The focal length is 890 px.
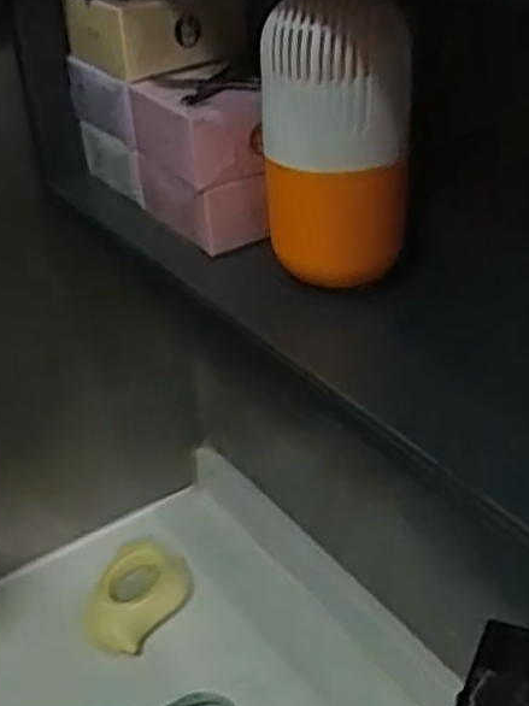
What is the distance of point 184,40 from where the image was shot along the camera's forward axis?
0.491 m

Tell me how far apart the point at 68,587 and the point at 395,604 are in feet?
0.932

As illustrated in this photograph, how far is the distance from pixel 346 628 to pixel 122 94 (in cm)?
42.2

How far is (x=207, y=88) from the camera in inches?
17.81

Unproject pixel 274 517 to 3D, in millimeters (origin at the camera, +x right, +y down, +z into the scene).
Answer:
(8, 137, 735)

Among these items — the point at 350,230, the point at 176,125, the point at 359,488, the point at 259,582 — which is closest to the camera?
the point at 350,230

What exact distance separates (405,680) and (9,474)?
0.354 meters

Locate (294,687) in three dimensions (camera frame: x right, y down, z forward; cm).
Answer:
(2.3, 25.4, 66.4)

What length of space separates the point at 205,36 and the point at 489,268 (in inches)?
8.29

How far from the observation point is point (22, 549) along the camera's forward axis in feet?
2.429

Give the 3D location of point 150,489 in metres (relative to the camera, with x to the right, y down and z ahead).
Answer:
(-0.103, 0.123, 0.792)

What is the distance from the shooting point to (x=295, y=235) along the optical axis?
0.409 m

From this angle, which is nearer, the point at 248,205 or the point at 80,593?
the point at 248,205

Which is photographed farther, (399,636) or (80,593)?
(80,593)

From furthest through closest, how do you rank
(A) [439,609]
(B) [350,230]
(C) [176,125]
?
(A) [439,609], (C) [176,125], (B) [350,230]

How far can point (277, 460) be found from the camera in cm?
73.8

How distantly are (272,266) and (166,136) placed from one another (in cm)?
8.3

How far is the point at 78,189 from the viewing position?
515 millimetres

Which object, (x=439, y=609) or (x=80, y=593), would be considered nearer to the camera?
(x=439, y=609)

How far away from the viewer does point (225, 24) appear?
1.606 feet

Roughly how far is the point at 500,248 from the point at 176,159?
0.540 feet

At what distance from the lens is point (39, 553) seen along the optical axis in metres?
0.750

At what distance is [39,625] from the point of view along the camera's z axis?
705 millimetres
